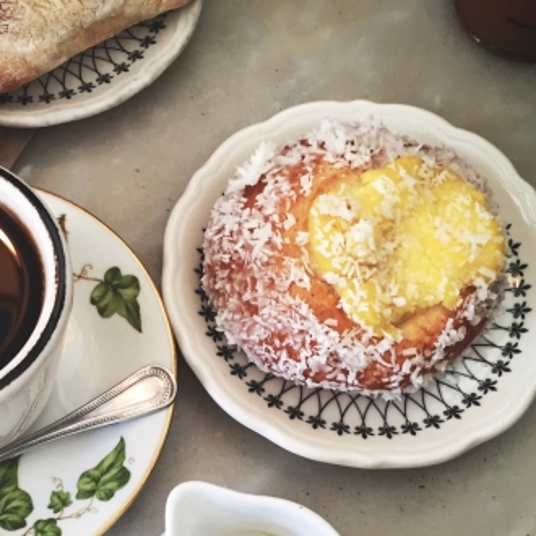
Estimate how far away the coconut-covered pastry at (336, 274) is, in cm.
31.9
